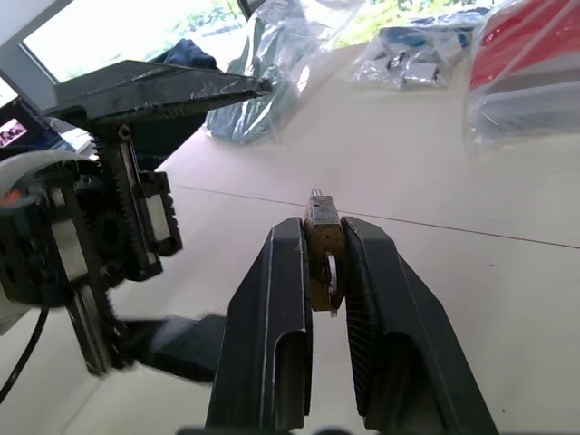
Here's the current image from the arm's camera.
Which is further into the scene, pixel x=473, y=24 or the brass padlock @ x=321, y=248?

It's pixel x=473, y=24.

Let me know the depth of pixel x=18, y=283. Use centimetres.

About 11.5 centimetres.

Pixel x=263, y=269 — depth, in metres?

The camera is 0.074 metres from pixel x=263, y=269.

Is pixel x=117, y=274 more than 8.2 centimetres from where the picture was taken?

yes

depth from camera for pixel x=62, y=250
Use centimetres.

It's 11.7 centimetres away.

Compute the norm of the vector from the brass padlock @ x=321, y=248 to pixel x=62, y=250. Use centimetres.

Approximately 8.8 centimetres.

